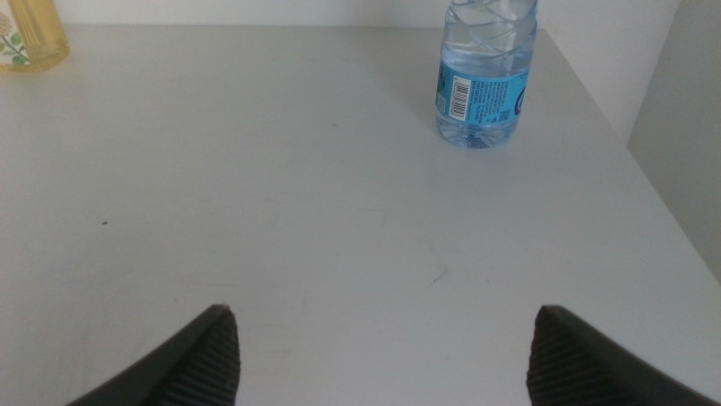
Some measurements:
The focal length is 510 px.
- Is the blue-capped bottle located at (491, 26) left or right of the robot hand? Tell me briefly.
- Right!
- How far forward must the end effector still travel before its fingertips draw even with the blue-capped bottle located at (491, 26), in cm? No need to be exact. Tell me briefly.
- 26 cm along the approach axis.
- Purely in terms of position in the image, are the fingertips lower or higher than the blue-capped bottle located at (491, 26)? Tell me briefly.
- The fingertips are lower in the image.
